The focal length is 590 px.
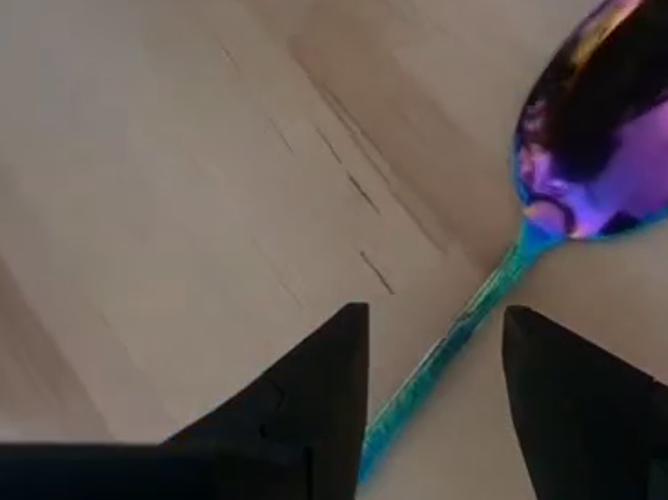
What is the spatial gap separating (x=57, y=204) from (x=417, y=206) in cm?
10.8

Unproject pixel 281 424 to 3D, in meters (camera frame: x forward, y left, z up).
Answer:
(0.064, 0.005, -0.019)

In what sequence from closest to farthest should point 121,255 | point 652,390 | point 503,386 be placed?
point 652,390 → point 503,386 → point 121,255

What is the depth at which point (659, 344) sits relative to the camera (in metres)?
0.127

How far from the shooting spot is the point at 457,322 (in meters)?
0.141

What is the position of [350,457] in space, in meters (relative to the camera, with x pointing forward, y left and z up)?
(0.083, -0.003, -0.029)

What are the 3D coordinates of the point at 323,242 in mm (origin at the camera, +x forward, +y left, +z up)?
(153, 2, 2)

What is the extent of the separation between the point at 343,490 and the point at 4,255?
0.149 m

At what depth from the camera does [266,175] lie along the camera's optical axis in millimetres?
160

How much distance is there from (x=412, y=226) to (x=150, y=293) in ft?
0.249

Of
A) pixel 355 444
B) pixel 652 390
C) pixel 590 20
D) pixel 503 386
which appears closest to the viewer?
pixel 652 390

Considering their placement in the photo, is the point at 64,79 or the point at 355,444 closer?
the point at 355,444

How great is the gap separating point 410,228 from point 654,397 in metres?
0.085

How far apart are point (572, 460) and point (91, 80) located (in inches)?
6.52

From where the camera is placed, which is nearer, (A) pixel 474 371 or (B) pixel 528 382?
(B) pixel 528 382

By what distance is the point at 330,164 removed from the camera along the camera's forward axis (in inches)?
6.07

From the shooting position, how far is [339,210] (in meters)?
0.153

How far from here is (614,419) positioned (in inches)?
2.50

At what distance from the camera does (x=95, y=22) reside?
0.180 m

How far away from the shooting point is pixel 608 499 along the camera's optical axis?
2.58 inches

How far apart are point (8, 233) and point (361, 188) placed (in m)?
0.111

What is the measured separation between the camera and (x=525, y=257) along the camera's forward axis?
135mm

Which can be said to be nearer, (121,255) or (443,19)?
(443,19)
